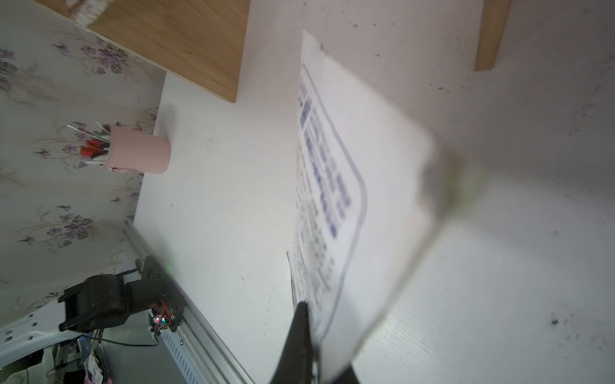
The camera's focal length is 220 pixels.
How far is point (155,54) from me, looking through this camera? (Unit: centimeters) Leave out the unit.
30
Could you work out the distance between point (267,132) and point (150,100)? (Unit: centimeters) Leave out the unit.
52
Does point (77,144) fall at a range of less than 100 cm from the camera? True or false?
true
